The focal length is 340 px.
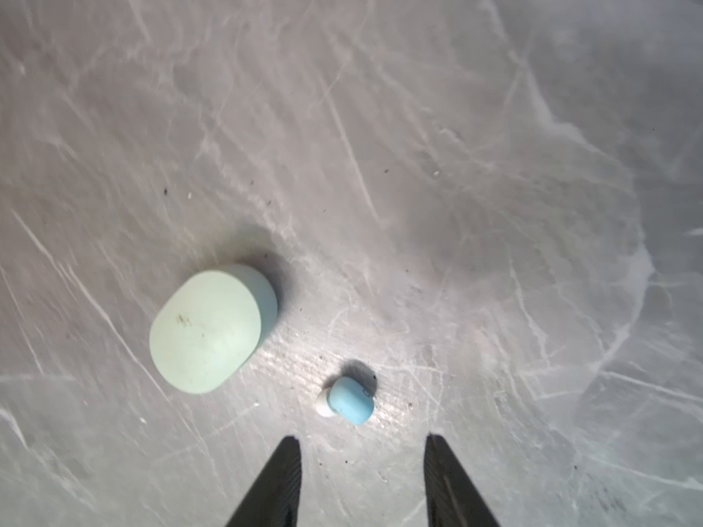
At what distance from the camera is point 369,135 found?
0.144m

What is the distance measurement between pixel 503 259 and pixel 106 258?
0.194m

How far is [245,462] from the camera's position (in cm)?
18.7

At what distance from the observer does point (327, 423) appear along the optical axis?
0.568ft

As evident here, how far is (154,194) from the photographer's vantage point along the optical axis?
16.7 cm

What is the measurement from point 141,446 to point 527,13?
0.894 ft

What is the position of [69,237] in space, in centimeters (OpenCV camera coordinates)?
(-14.6, -1.3, 18.0)

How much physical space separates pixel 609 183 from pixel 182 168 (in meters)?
0.185

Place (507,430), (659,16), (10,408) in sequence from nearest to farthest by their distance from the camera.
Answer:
(659,16) < (507,430) < (10,408)

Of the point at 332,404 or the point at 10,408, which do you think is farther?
the point at 10,408

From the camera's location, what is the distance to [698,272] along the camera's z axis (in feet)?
0.429

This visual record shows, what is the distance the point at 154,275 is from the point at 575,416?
8.26 inches

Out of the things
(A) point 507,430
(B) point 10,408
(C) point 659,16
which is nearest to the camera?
(C) point 659,16

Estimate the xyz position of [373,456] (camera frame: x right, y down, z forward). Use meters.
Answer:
(0.011, 0.091, 0.172)

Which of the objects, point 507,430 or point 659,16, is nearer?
point 659,16

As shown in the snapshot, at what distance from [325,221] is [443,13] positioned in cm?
9.1

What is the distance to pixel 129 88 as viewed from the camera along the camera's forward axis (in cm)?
15.9

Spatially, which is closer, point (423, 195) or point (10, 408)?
point (423, 195)

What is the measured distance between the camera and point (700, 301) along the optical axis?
13.2 cm

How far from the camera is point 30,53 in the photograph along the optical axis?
0.542 ft

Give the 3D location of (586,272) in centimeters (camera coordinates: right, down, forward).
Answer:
(9.8, 0.4, 13.8)

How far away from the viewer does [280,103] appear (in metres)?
0.148

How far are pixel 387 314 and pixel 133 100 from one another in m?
0.150
